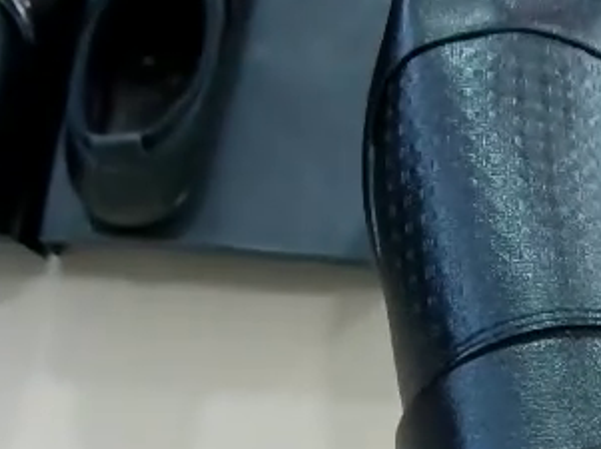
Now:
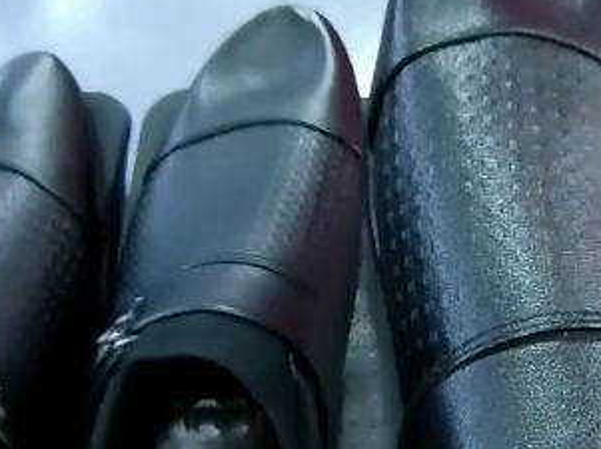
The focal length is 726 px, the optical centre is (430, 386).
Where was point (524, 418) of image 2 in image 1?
moved
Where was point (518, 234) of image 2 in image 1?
moved
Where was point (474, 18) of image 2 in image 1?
moved
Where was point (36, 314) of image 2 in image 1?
out of view
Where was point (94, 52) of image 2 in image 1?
out of view
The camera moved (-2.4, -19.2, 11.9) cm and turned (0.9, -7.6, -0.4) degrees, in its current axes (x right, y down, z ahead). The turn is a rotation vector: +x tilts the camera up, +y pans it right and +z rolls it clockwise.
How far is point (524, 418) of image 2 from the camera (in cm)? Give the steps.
Match in image 1: it moved, so can't triangulate
Depth: about 11.6 cm
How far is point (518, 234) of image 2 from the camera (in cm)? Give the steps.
Match in image 1: it moved, so can't triangulate
Depth: about 12.9 cm
